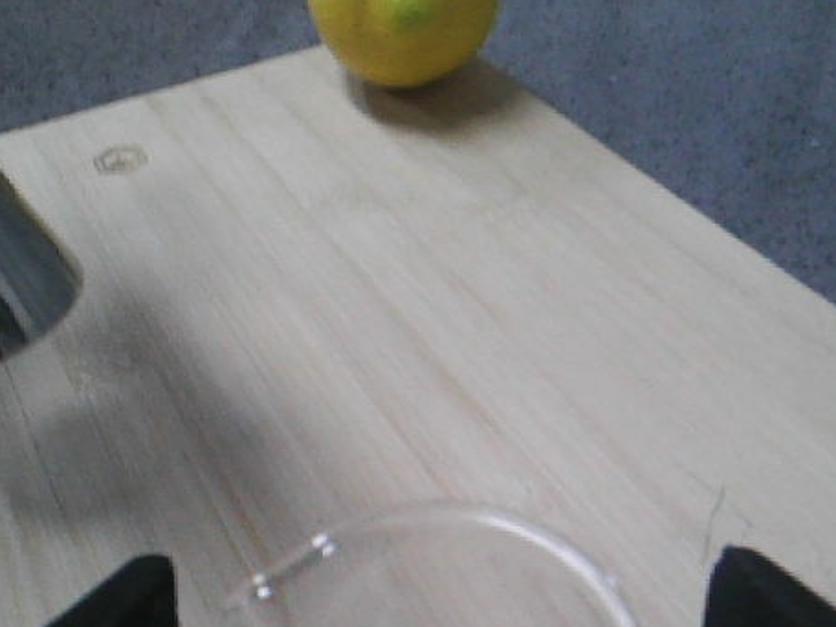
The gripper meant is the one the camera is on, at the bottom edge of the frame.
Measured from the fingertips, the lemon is 21 centimeters away.
